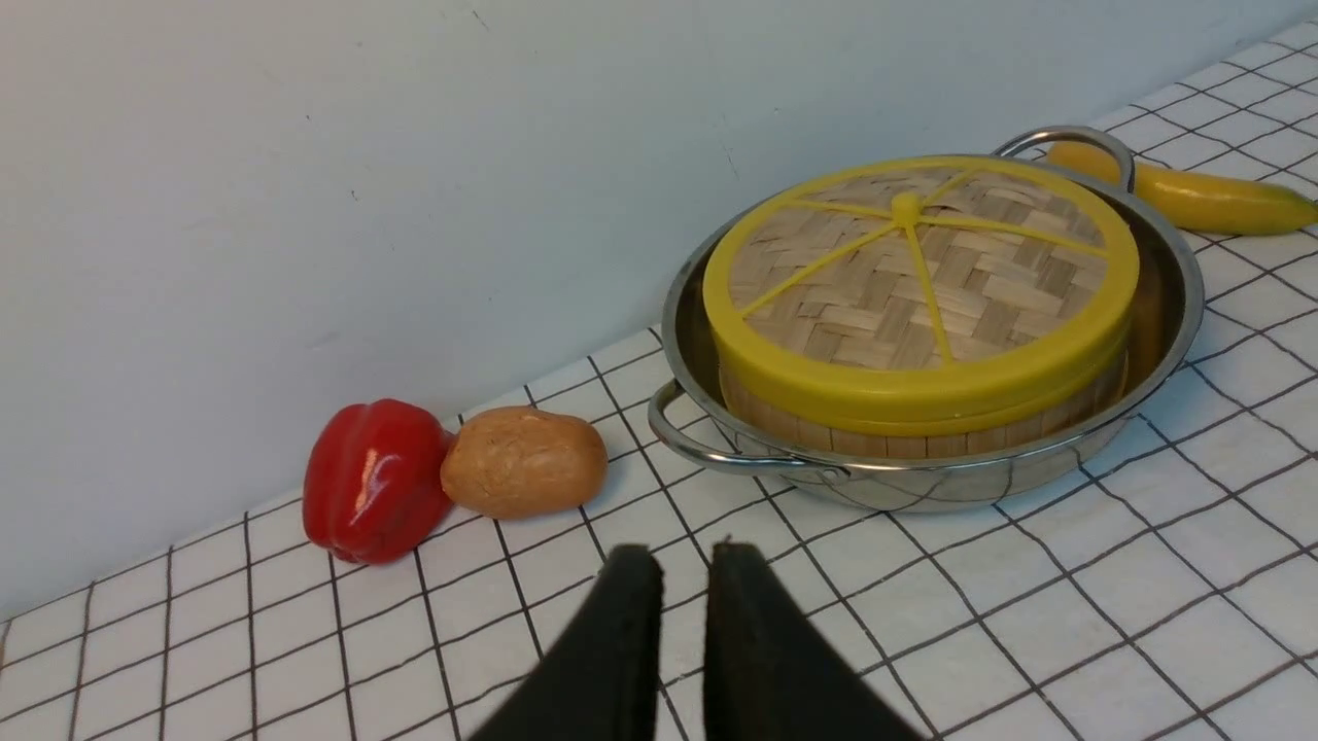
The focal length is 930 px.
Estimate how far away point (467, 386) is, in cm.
61.0
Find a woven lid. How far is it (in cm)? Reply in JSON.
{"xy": [922, 281], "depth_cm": 46.9}
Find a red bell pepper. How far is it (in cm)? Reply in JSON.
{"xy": [377, 502], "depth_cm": 49.7}
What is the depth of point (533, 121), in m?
0.537
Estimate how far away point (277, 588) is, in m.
0.525
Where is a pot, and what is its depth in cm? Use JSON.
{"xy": [931, 485], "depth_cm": 43.0}
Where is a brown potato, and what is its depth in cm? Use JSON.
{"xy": [523, 466], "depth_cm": 49.1}
